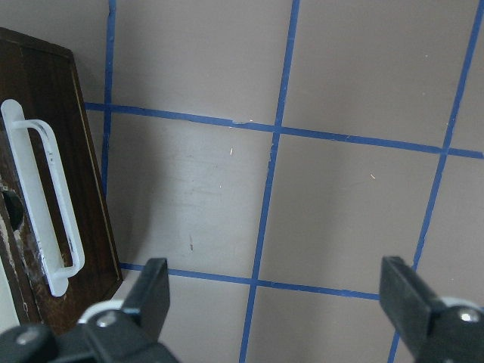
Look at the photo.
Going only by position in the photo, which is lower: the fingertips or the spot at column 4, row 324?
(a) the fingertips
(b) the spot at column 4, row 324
(b) the spot at column 4, row 324
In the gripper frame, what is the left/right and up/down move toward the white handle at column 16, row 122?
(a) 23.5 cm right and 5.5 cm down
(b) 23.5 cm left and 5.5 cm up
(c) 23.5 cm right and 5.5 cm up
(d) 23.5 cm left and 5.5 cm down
(b) 23.5 cm left and 5.5 cm up
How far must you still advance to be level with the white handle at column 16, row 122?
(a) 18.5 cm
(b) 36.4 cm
(a) 18.5 cm
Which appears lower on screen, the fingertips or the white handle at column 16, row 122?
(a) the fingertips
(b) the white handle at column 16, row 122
(a) the fingertips
